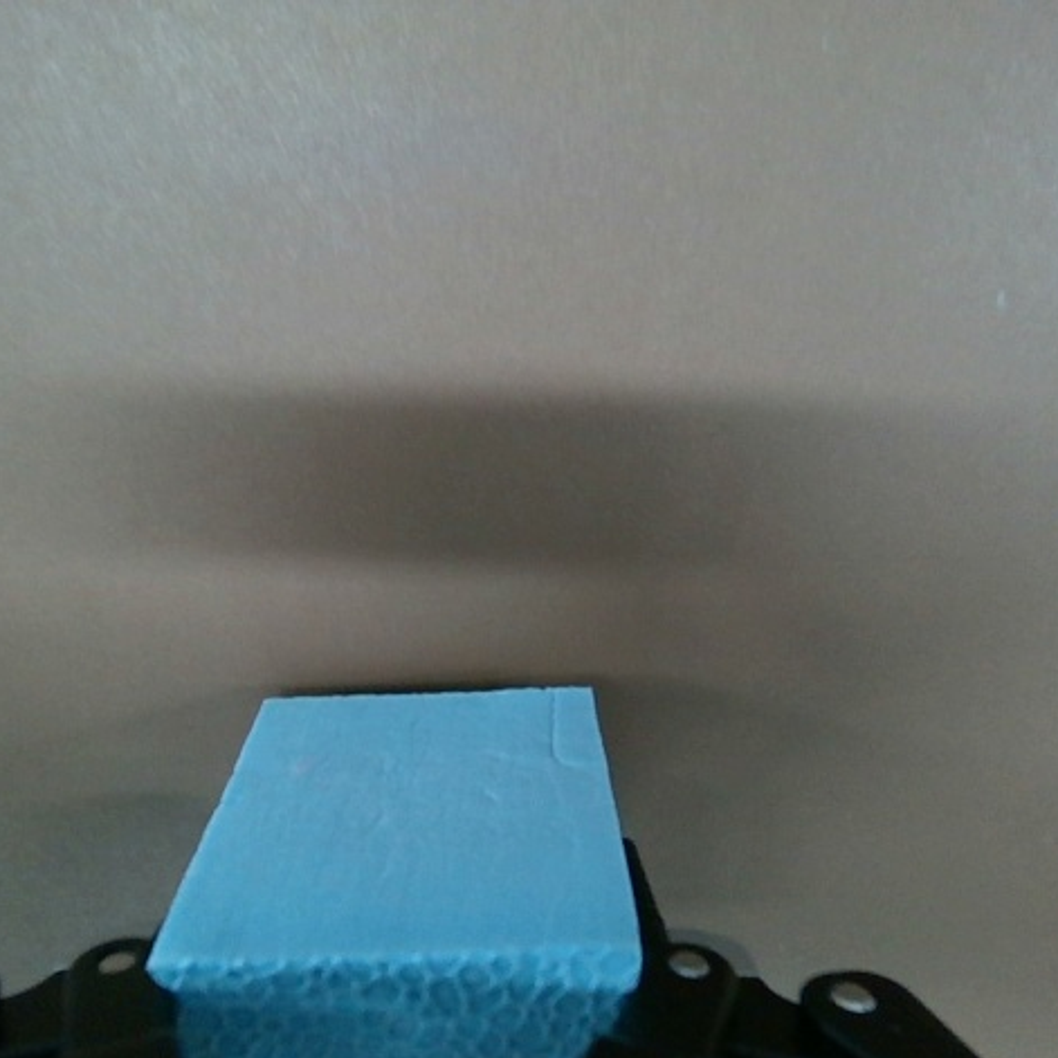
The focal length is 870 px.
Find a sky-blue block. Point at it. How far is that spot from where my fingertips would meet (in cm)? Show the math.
Where the fingertips would meet: pixel (428, 878), depth: about 16.4 cm
Sky-blue block: pixel (403, 899), depth: about 11.6 cm
Ahead = object depth - fingertip depth = 11.6 - 16.4 = -4.8 cm
Right of the fingertips: about 0.0 cm
Down from the fingertips: about -1.5 cm
Straight-line distance = sqrt(ahead^2 + right^2 + down^2) = sqrt((-4.8)^2 + 0.0^2 + (-1.5)^2) = 5.0 cm
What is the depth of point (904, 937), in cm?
19.9
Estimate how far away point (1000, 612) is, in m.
0.172
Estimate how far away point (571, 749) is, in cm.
14.8
